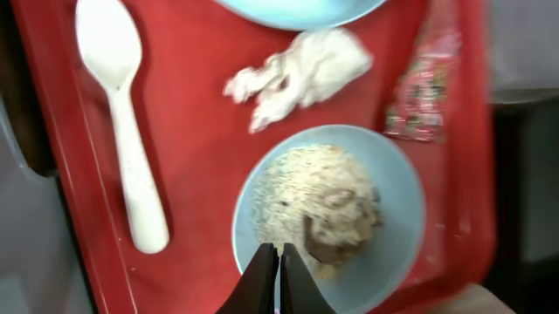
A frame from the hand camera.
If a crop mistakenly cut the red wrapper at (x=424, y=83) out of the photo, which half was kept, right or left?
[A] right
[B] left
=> B
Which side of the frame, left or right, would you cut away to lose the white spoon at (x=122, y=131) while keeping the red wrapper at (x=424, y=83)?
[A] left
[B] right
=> A
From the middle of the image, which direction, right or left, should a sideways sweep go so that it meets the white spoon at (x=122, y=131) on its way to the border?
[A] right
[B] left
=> B
